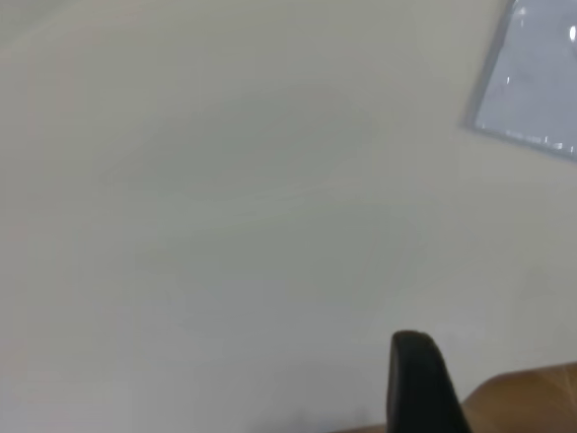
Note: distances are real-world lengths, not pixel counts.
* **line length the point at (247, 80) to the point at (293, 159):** 3.8 inches
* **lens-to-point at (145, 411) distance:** 21.5 inches
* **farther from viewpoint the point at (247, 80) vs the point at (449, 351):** the point at (247, 80)
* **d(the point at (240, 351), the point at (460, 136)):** 11.2 inches
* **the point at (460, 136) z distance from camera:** 22.9 inches
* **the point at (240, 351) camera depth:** 21.7 inches
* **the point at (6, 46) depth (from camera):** 26.3 inches
